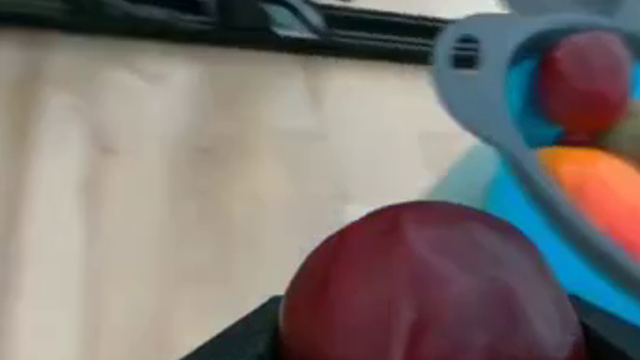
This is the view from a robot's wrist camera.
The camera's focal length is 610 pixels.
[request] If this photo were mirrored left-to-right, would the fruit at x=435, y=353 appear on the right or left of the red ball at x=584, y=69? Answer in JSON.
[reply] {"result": "right"}
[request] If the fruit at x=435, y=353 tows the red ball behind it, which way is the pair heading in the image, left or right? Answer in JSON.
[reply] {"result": "left"}
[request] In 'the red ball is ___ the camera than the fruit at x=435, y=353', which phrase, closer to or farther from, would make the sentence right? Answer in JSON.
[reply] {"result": "farther from"}
